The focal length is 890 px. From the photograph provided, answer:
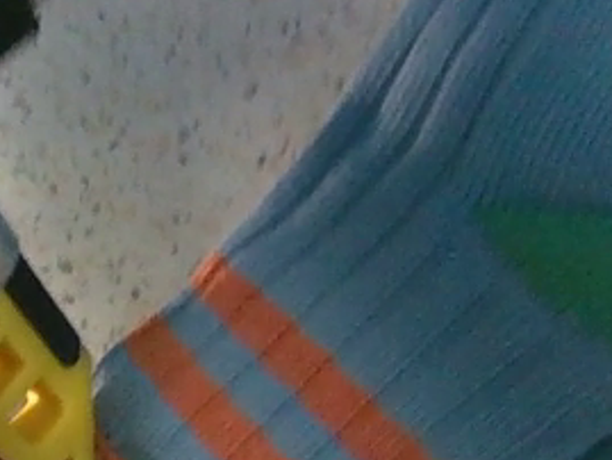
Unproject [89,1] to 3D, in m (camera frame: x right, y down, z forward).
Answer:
(-0.055, -0.058, 0.228)

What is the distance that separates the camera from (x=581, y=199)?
0.170 metres

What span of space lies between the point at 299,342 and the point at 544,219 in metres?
0.049

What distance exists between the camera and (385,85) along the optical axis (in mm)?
192

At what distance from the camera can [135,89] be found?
0.216m

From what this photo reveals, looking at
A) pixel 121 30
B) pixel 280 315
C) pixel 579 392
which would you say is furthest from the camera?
pixel 121 30

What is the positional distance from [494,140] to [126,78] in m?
0.091

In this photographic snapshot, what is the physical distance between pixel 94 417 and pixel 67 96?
0.280 feet

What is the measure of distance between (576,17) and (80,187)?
112mm

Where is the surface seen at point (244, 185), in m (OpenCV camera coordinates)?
(-0.014, -0.010, 0.200)

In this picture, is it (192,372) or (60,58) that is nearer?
(192,372)

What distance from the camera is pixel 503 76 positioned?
0.180 meters

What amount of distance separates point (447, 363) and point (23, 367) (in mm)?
75

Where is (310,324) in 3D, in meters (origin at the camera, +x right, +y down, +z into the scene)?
(0.001, 0.018, 0.173)

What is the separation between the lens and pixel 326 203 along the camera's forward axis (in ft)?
0.604

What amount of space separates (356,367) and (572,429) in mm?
38

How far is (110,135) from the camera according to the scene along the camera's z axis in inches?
8.44

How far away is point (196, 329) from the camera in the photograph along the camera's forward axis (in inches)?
7.09

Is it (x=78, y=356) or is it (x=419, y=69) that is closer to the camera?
(x=78, y=356)

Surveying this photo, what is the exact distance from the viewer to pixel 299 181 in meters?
0.189

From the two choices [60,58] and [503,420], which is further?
[60,58]

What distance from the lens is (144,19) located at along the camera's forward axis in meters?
0.221

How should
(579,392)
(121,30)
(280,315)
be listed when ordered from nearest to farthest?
(579,392), (280,315), (121,30)
